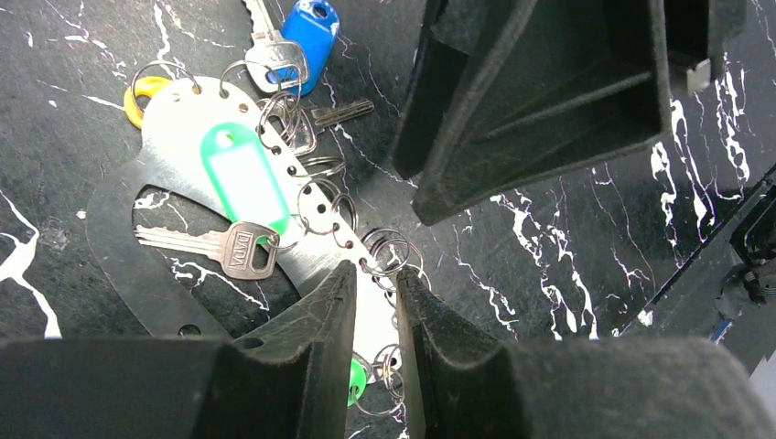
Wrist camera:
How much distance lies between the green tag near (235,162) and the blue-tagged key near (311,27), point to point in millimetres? Close to 69 mm.
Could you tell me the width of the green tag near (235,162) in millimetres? Looks like 22 mm.
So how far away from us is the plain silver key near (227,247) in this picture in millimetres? That's 154 mm.
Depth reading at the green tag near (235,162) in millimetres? Maybe 149 mm.
